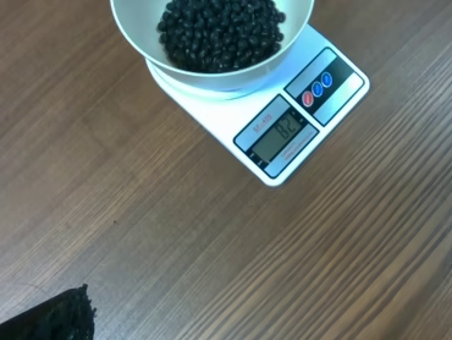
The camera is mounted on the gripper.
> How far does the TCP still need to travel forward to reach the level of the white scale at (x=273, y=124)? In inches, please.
12
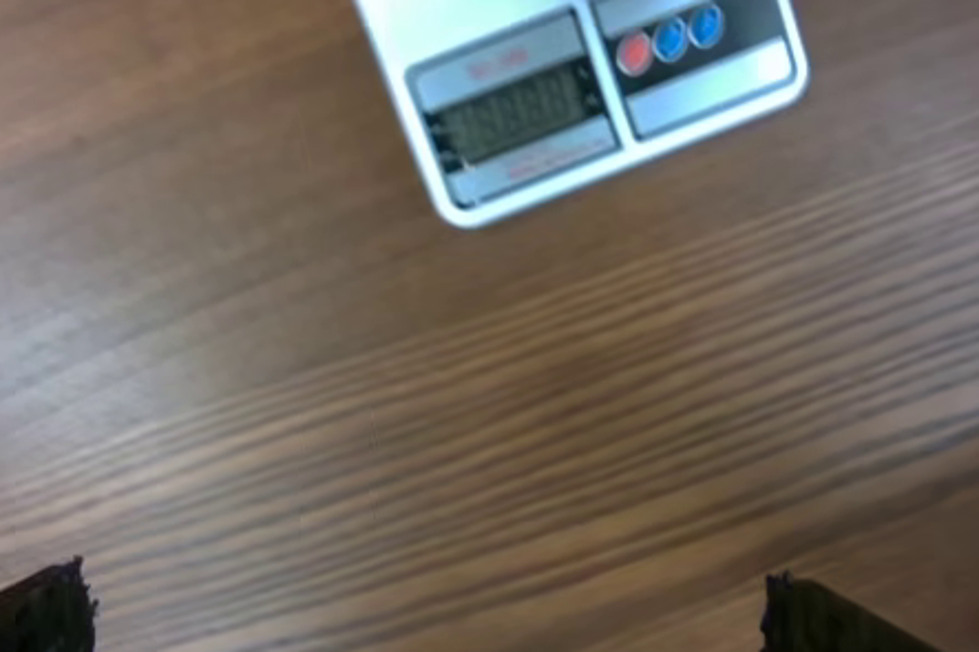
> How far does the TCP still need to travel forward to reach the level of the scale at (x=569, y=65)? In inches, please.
8
